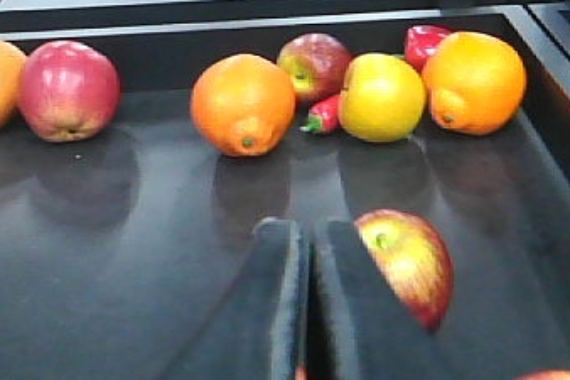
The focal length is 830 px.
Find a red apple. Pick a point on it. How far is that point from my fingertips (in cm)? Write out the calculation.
Where the fingertips would meet: at (303, 283), depth: about 12.0 cm
Red apple: at (69, 83), depth: about 78.1 cm
Ahead = object depth - fingertip depth = 78.1 - 12.0 = 66.1 cm
Right of the fingertips: about -21.8 cm
Down from the fingertips: about -2.3 cm
Distance = sqrt(ahead^2 + right^2 + down^2) = sqrt(66.1^2 + (-21.8)^2 + (-2.3)^2) = 69.6 cm
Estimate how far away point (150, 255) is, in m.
0.62
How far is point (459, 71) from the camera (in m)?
0.74
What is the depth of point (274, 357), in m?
0.08
